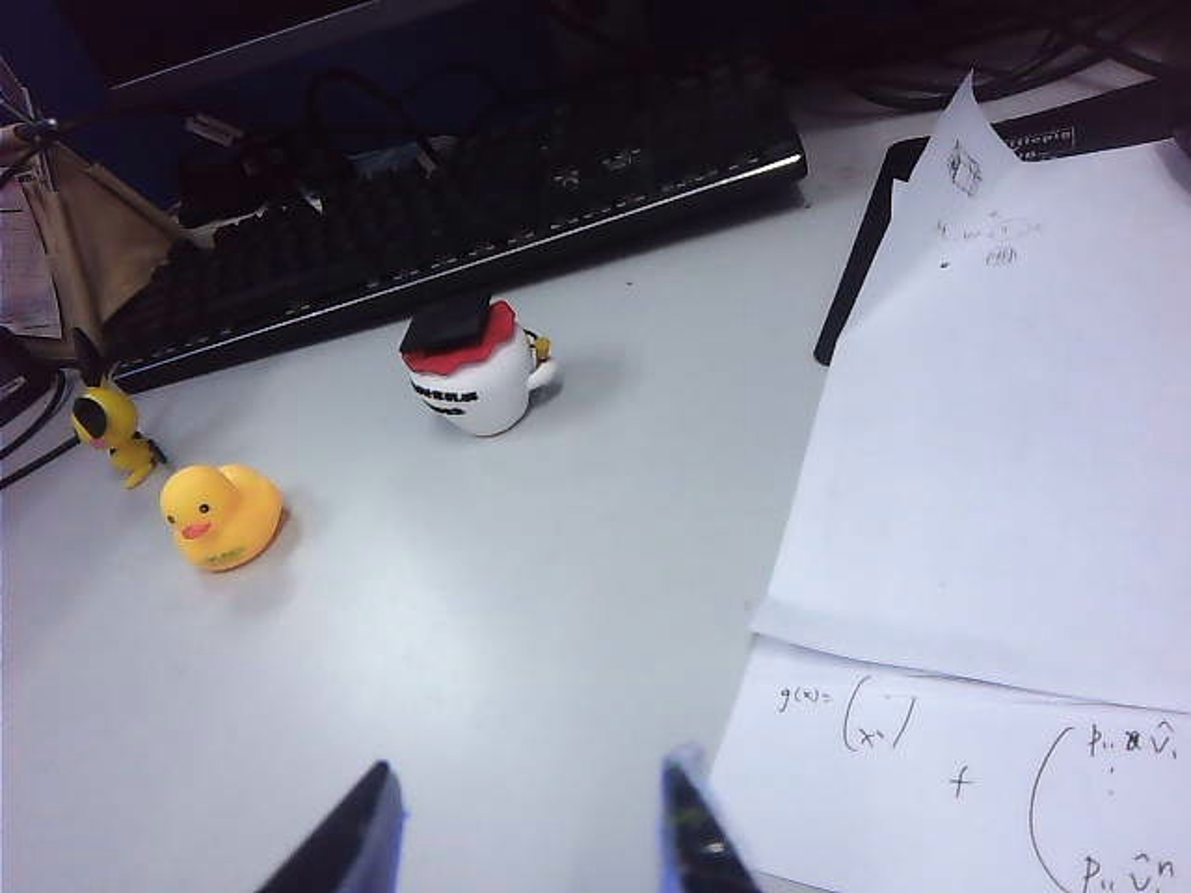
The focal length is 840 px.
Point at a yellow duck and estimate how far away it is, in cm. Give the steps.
Location: (220, 516)
Edges: (204, 466), (250, 563)
Size in pixels = √((250 − 204)² + (563 − 466)²) = 107 px
Physical size ≈ 4.5 cm
Depth = focal length × physical size ÷ size in pixels = 840 × 4.5 ÷ 107 = 35.3 cm
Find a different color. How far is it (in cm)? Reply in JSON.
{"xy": [468, 369], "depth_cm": 34.6}
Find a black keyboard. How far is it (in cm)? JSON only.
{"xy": [468, 185], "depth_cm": 51.2}
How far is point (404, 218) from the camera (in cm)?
50.5
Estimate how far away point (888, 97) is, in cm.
53.1
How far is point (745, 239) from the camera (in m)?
0.448
